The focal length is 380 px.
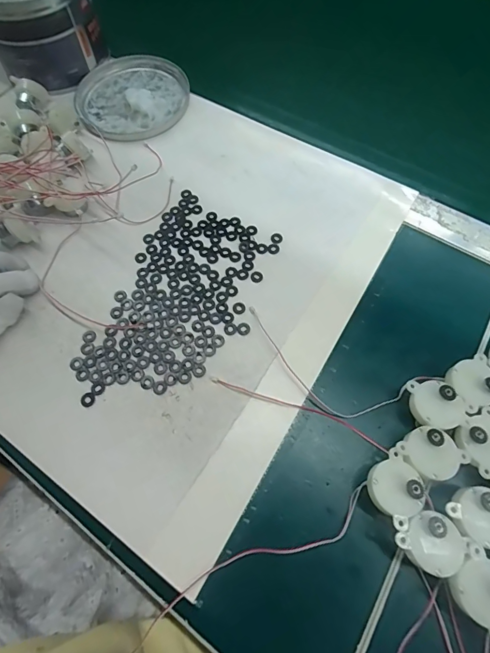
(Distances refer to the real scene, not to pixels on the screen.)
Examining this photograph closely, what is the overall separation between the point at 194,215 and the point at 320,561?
11.31 inches

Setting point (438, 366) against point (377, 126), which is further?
point (377, 126)

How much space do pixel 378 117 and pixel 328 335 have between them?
969mm

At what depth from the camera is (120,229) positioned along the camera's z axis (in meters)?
0.351

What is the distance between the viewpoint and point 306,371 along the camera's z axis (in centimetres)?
31.0

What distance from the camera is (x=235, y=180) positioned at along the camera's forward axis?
1.232ft

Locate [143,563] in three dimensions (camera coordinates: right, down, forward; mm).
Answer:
(-66, 148, 264)

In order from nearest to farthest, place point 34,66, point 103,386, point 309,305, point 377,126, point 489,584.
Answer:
point 489,584, point 103,386, point 309,305, point 34,66, point 377,126

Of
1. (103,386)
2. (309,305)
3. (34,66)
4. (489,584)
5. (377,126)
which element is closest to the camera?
(489,584)

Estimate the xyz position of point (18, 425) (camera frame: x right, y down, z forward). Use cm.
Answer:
(-17.0, 7.2, 29.0)

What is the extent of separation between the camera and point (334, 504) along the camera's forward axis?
0.281 meters

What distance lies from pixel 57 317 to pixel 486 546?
33.7 cm

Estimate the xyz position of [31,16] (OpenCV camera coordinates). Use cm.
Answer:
(-21.1, -30.7, 33.1)

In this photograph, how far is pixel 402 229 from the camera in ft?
1.167

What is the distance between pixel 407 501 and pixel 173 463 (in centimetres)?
15.3

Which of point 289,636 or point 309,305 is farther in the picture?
point 309,305

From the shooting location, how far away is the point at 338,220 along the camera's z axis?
35.7 centimetres

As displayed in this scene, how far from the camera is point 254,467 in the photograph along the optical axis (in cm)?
28.6

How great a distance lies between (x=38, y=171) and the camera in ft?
1.082

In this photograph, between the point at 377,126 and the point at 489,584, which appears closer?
the point at 489,584

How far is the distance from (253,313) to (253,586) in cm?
18.4

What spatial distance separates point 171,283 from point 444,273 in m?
0.240

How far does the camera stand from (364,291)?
13.16 inches
